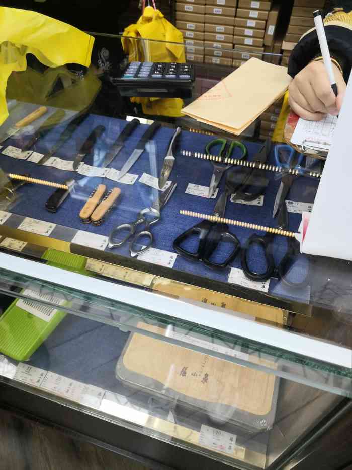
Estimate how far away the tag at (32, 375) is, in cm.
87.5
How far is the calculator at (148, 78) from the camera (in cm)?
58.6
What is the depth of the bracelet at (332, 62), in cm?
51.7
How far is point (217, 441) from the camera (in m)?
0.774
